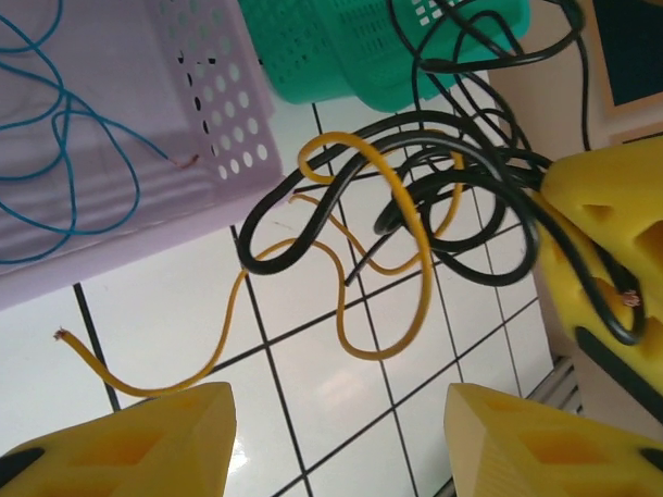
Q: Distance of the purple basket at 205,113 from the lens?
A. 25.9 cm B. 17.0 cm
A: A
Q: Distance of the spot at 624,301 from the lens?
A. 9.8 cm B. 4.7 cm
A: A
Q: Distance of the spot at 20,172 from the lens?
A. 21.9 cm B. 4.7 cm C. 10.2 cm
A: A
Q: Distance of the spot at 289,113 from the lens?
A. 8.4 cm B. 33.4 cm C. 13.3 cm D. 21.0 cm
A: B
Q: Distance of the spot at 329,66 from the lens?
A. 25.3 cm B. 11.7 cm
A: A
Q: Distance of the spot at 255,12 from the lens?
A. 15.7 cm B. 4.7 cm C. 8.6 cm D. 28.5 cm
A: D
